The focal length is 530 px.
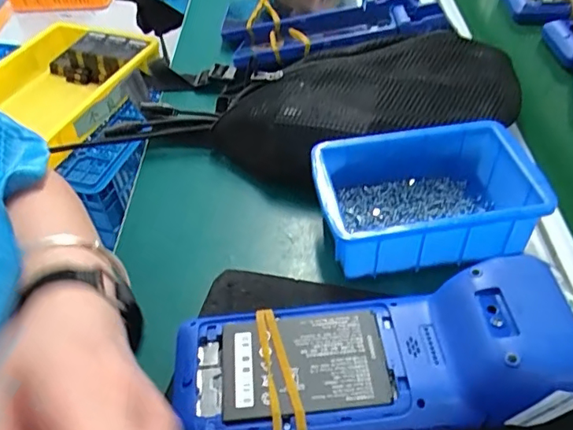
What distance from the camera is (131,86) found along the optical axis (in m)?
0.510

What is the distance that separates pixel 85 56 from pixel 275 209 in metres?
0.841

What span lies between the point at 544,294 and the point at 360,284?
116mm

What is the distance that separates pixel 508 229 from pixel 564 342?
3.84 inches

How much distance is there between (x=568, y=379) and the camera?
0.838ft

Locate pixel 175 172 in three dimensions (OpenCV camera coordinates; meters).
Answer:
(-0.098, -0.037, 0.467)

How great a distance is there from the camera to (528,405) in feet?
0.863

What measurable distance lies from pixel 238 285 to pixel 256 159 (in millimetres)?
125

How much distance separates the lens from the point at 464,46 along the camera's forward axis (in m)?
0.474

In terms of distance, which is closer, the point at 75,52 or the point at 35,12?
the point at 75,52

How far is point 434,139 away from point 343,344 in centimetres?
17.9

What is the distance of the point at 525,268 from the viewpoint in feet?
0.964

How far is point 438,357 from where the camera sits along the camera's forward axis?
28.8cm

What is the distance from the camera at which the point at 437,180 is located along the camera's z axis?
41.5cm

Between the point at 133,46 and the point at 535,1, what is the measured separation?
2.518 ft

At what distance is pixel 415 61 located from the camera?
1.479 feet

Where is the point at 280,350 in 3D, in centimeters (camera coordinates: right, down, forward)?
(-0.3, 7.7, 30.0)

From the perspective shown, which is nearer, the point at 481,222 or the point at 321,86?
the point at 481,222

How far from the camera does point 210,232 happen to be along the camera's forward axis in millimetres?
451

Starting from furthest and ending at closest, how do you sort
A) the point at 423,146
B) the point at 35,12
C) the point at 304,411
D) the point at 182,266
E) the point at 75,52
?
the point at 35,12
the point at 75,52
the point at 182,266
the point at 423,146
the point at 304,411

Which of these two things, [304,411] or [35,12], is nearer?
[304,411]

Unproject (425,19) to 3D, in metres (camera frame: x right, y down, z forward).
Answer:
(0.132, -0.186, 0.501)

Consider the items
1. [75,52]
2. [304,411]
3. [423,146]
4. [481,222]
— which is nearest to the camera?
[304,411]
